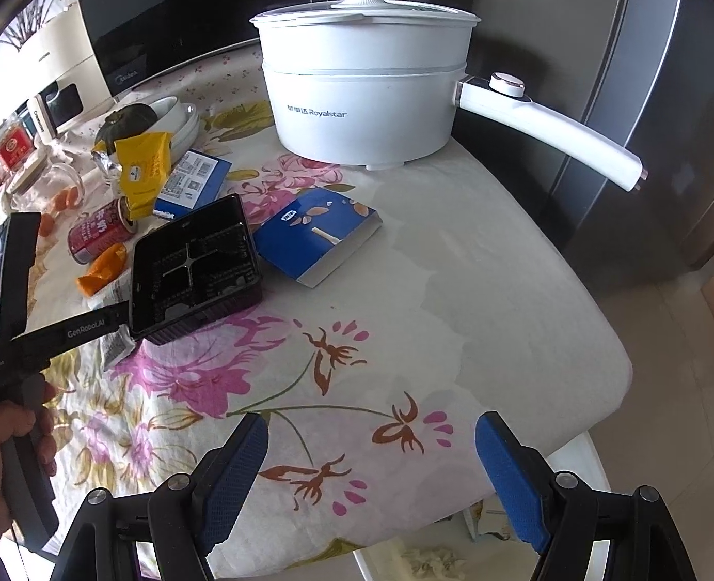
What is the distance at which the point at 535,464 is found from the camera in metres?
0.070

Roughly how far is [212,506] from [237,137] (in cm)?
45.0

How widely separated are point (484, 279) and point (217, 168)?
11.48 inches

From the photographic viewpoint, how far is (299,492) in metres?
0.160

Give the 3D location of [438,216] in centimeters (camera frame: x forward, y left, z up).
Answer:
(28.4, -7.5, 7.0)

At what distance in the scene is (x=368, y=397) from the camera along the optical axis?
19.4 centimetres

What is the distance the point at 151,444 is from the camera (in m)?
0.178

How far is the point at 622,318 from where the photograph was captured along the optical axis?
53.5 centimetres

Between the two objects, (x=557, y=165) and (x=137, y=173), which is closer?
(x=137, y=173)

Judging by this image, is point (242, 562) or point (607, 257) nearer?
point (242, 562)

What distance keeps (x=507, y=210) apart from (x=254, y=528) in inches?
13.60

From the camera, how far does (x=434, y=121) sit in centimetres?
28.9

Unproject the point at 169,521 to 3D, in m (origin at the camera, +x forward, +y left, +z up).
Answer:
(0.051, 0.046, -0.052)

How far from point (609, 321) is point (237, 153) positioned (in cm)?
76.2

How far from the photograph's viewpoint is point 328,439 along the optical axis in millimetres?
179

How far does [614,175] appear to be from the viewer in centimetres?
21.9

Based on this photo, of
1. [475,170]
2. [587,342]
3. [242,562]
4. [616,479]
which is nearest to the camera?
[242,562]

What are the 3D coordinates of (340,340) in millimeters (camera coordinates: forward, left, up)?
(218, 12, -34)

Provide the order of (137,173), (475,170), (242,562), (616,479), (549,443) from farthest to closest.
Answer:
(616,479) → (475,170) → (137,173) → (549,443) → (242,562)

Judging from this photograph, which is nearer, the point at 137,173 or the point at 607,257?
the point at 137,173

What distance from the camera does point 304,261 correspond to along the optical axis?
0.229 meters

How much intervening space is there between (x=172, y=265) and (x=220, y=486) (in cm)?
22.4

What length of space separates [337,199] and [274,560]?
10.75 inches
